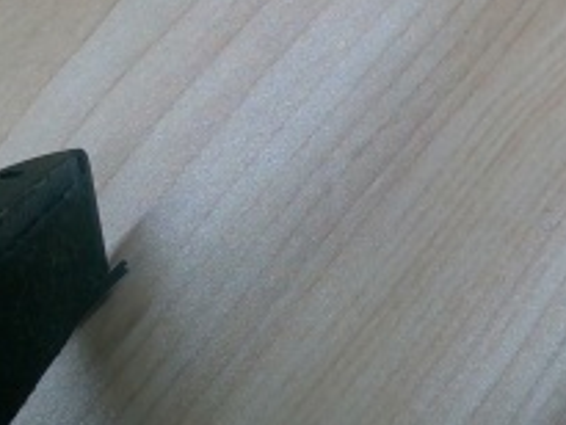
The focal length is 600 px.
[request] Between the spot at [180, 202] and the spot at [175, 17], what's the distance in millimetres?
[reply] 38
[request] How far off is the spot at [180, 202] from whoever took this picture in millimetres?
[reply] 103
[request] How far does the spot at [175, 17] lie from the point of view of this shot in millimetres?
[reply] 116
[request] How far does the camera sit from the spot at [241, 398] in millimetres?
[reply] 91
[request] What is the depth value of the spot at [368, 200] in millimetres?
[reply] 99
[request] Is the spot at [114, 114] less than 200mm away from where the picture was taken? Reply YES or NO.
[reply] YES.
